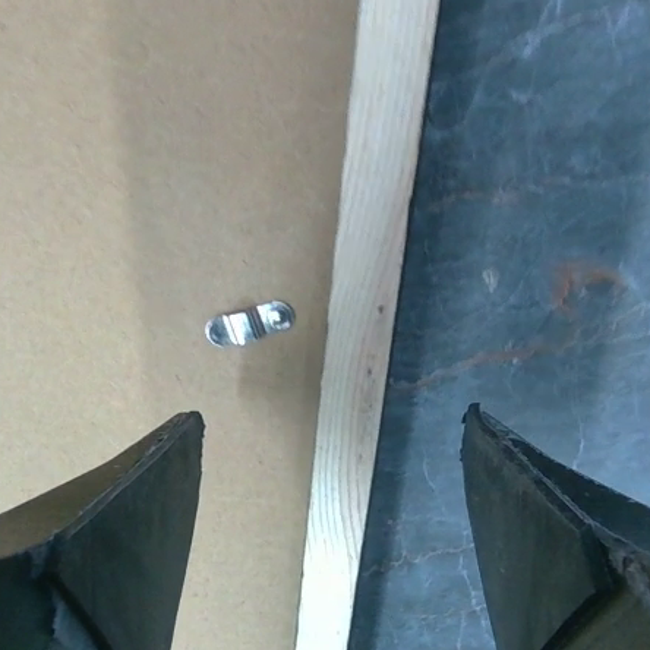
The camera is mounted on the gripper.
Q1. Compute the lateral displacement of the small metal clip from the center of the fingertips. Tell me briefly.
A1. About 1.0 inches left.

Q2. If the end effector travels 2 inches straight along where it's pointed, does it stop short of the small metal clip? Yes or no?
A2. No.

